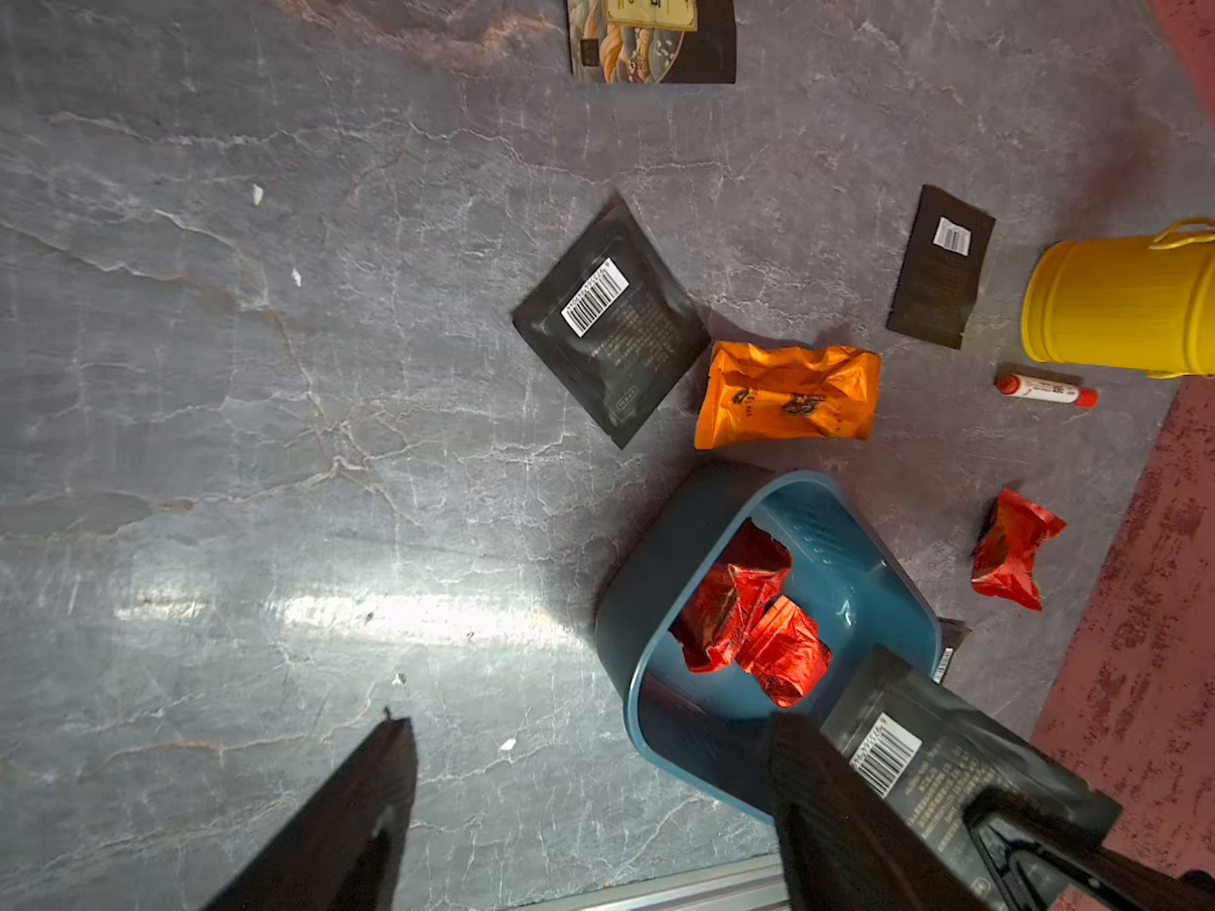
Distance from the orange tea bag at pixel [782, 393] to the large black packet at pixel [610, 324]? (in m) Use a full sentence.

In the real scene, the large black packet at pixel [610, 324] and the orange tea bag at pixel [782, 393] are separated by 0.105 meters, point to point.

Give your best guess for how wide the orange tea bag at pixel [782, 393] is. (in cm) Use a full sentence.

Edge to edge, the orange tea bag at pixel [782, 393] spans 5.5 centimeters.

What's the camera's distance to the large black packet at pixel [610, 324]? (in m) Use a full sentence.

The large black packet at pixel [610, 324] sits 0.263 meters from the camera.

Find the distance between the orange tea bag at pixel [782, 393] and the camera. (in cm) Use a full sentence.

Relative to the camera, the orange tea bag at pixel [782, 393] sits at a depth of 28.7 centimeters.

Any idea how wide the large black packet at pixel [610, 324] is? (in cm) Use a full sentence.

The large black packet at pixel [610, 324] has a width of 8.1 centimeters.

